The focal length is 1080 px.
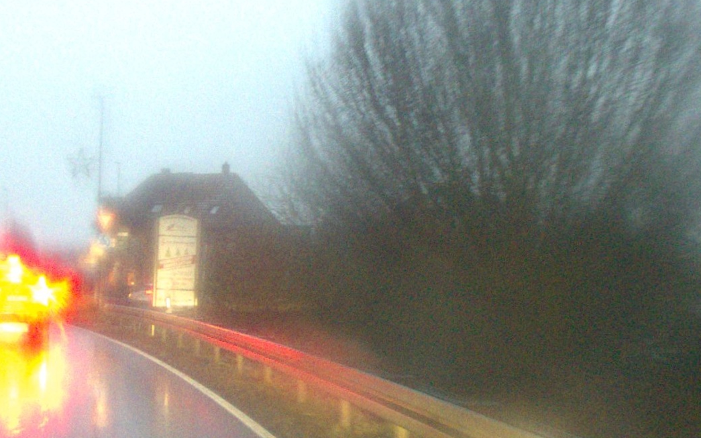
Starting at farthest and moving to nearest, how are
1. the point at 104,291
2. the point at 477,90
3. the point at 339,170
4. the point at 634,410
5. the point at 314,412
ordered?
the point at 104,291 > the point at 634,410 > the point at 339,170 > the point at 477,90 > the point at 314,412

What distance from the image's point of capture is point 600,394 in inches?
849

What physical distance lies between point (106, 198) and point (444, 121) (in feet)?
91.9

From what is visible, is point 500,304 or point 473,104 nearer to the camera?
point 473,104

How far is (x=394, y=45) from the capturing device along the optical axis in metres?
14.0

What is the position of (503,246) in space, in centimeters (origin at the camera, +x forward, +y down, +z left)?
(1444, 35, -199)

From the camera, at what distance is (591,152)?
43.9 ft

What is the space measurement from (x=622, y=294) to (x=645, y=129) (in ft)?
8.06

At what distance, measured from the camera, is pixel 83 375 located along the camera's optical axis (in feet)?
135

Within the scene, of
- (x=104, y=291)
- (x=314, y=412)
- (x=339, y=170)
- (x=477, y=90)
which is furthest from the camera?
(x=104, y=291)

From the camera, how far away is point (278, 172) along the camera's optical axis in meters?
30.5

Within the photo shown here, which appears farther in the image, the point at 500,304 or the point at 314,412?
the point at 500,304

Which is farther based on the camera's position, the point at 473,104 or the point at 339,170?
the point at 339,170

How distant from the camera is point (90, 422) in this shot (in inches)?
1617

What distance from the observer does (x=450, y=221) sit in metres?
16.2

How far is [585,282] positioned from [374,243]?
112 inches

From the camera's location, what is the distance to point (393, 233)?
1406 centimetres

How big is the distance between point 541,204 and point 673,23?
3106mm

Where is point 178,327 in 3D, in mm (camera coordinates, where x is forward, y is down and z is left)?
(22410, 2166, 3585)

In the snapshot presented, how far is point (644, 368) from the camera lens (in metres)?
21.8

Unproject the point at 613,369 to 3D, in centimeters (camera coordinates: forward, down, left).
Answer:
(2187, 285, -518)

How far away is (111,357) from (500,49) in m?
31.1

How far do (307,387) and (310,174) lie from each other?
3.64 metres
